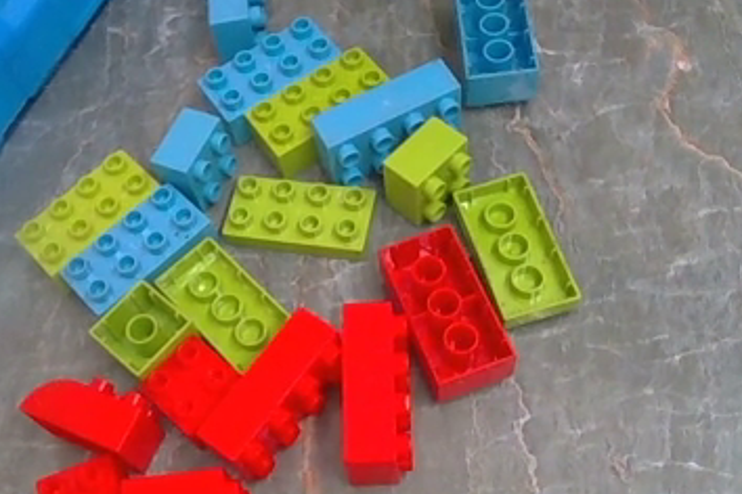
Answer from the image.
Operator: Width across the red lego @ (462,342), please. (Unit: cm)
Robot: Somewhere near 3.1 centimetres.
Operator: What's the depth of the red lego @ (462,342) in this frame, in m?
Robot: I'd estimate 0.321 metres.
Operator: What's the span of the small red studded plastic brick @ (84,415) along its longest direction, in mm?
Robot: 52 millimetres end to end.
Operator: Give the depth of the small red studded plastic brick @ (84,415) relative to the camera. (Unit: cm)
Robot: Looks like 31.5 centimetres.
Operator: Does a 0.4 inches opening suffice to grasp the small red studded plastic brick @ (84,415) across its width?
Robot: No.
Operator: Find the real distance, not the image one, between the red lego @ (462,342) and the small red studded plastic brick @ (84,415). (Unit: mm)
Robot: roughly 148 millimetres
